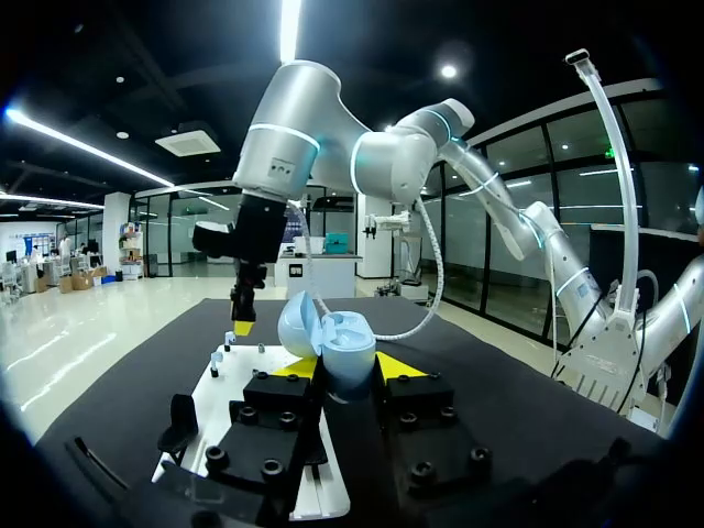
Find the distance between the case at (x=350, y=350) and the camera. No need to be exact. It's about 0.1 m away.
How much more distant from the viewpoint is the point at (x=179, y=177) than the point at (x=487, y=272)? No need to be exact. The point at (x=179, y=177) sits 1.0 m further back.
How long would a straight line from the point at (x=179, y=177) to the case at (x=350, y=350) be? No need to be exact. About 5.3 m, straight-line.
